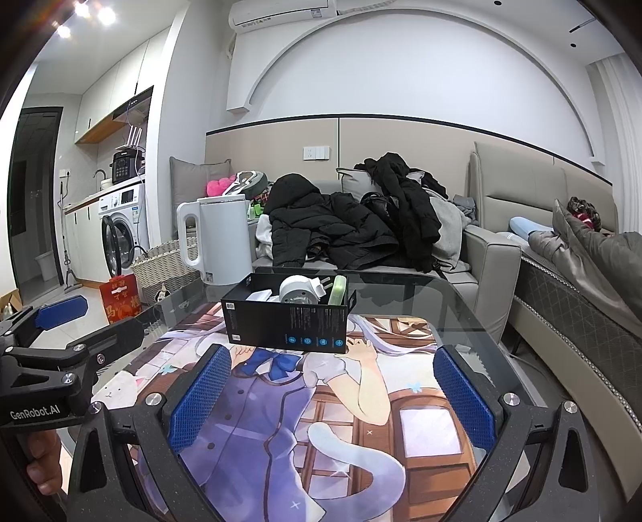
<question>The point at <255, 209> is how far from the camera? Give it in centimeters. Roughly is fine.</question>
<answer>130cm</answer>
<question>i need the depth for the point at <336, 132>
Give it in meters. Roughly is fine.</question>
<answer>1.38m</answer>
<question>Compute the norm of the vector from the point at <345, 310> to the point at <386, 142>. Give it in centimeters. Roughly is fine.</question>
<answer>143cm</answer>
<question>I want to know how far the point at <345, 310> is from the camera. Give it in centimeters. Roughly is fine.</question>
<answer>30cm</answer>
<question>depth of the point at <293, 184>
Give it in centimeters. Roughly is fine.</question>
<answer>119cm</answer>
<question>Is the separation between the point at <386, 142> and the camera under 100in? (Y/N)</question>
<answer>Y</answer>
